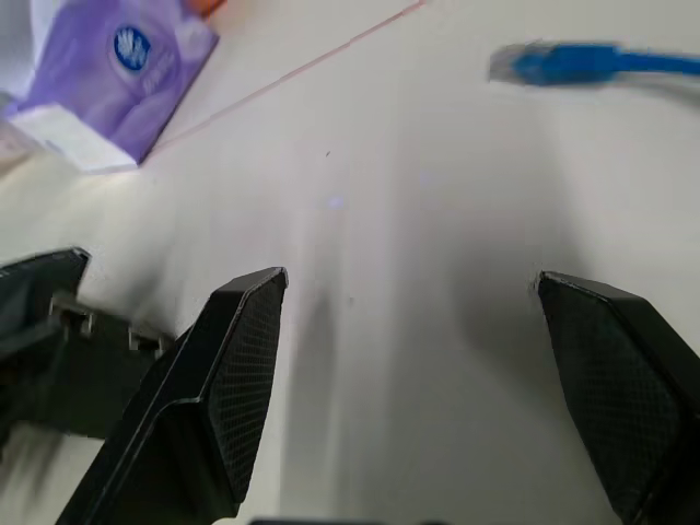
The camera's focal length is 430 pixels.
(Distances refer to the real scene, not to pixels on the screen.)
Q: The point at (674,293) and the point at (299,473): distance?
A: 9.7 cm
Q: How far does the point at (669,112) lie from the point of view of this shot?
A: 11.0 cm
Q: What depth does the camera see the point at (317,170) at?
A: 17.6 cm
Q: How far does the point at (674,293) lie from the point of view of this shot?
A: 9.0 cm
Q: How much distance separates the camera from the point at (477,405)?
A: 9.7 cm
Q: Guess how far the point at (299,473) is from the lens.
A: 11.2 cm
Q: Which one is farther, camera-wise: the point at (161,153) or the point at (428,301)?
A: the point at (161,153)
